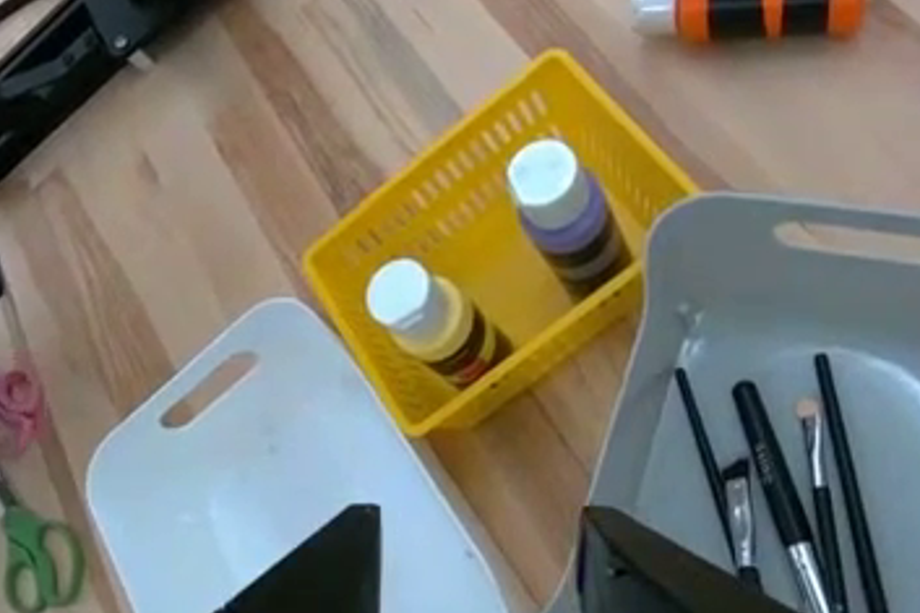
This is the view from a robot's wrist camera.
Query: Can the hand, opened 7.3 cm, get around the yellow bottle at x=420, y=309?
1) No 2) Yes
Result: 2) Yes
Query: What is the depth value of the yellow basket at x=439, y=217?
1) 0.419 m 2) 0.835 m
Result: 1) 0.419 m
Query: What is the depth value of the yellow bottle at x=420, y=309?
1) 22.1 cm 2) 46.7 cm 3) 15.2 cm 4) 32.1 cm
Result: 4) 32.1 cm
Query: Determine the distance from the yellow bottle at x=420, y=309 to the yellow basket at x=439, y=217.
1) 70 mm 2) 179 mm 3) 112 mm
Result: 3) 112 mm
